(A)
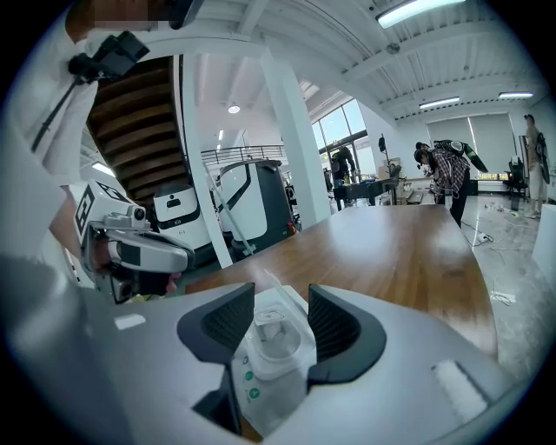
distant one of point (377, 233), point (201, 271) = Point (201, 271)
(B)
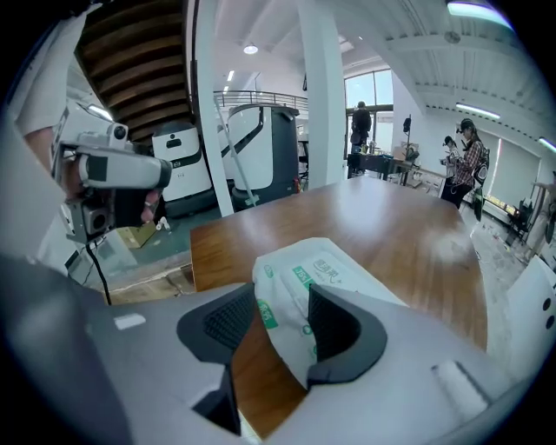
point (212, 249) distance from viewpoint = 0.25 meters
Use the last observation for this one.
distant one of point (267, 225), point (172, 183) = Point (172, 183)
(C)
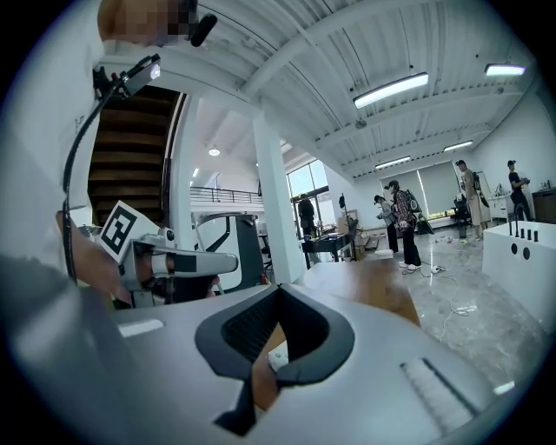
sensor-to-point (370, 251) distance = 3.24 meters
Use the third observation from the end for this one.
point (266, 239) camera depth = 1.37 meters
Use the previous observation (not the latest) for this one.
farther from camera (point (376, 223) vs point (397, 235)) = Point (376, 223)
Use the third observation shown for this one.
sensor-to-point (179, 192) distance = 0.86 meters
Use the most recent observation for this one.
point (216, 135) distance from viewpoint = 4.60 meters
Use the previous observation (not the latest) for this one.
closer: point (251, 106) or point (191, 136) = Point (251, 106)
